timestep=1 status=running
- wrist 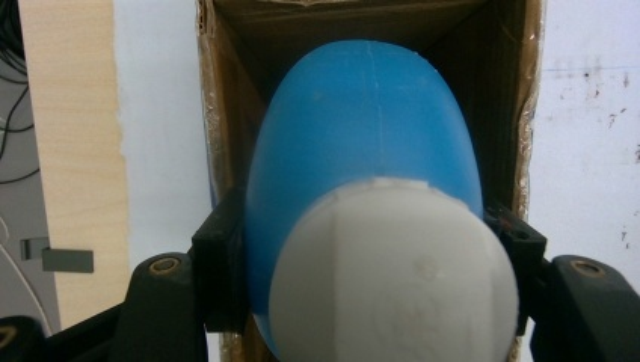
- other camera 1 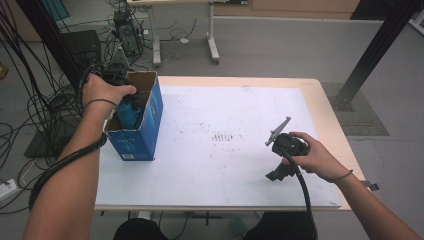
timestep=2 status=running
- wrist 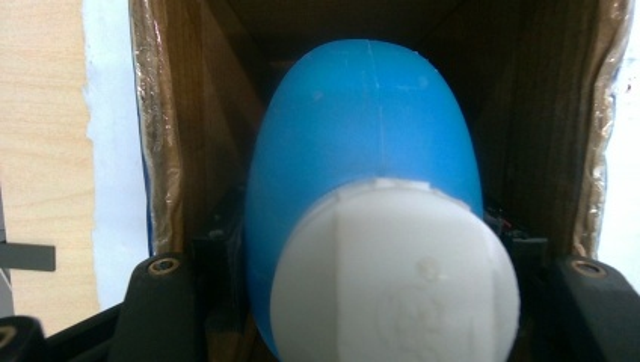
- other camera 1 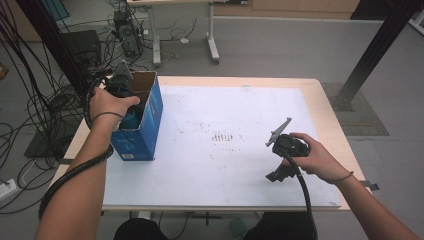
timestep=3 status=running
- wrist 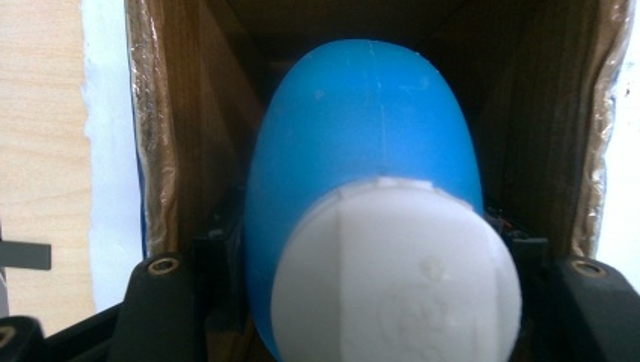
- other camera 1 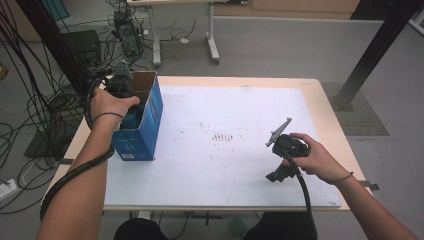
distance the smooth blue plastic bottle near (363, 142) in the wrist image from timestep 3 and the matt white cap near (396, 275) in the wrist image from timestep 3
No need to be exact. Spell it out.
three centimetres
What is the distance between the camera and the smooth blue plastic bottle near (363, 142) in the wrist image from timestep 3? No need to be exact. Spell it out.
seven centimetres
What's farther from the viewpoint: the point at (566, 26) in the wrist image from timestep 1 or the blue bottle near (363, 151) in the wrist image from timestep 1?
the point at (566, 26) in the wrist image from timestep 1
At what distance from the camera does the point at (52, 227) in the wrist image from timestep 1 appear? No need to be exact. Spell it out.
twenty-nine centimetres
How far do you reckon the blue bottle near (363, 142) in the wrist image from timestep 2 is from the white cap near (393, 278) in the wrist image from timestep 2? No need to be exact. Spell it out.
three centimetres
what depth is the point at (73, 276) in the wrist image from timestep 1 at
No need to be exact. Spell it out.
thirty centimetres
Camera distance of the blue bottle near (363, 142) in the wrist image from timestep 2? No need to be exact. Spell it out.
seven centimetres
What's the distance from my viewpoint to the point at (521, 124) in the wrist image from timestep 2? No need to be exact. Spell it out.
nine centimetres
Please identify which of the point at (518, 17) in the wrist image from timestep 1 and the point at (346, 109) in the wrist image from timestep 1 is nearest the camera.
the point at (346, 109) in the wrist image from timestep 1
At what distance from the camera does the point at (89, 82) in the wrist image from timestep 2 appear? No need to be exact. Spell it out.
twenty-four centimetres
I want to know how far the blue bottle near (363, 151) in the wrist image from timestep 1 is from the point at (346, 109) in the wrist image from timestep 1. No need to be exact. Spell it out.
one centimetre
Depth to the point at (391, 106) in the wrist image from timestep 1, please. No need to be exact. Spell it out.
seven centimetres
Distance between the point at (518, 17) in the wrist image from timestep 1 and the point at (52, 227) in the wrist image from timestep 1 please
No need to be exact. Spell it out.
thirty-seven centimetres
